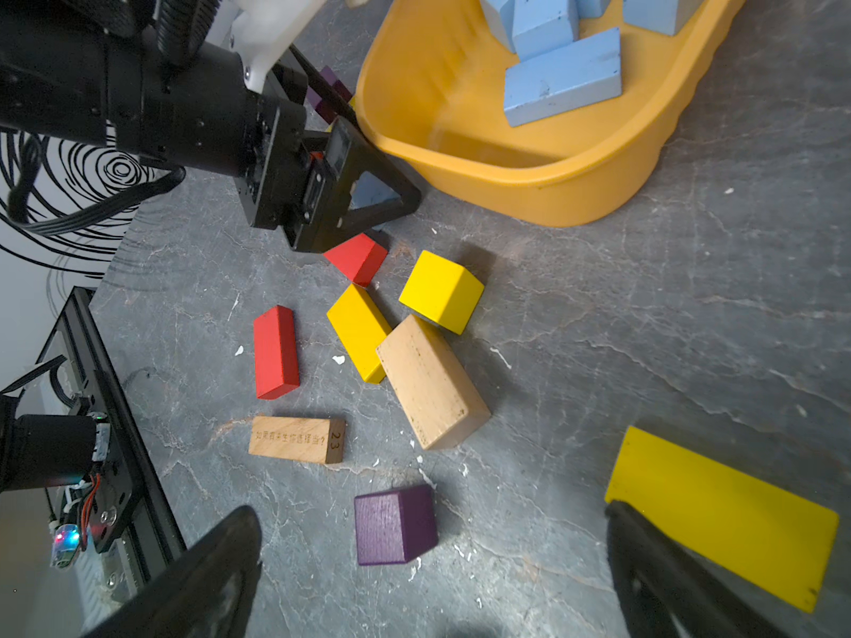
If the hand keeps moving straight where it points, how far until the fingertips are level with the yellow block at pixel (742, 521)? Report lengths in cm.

1.7cm

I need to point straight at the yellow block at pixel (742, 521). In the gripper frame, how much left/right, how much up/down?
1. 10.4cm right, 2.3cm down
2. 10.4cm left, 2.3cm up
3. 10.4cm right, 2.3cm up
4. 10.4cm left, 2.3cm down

1

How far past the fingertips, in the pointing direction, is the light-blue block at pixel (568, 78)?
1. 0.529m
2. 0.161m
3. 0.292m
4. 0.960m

2

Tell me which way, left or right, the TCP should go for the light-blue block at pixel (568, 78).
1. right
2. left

1

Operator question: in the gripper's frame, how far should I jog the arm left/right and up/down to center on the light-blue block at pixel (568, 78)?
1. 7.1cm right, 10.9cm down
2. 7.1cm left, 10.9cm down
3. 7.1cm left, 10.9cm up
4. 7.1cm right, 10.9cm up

4

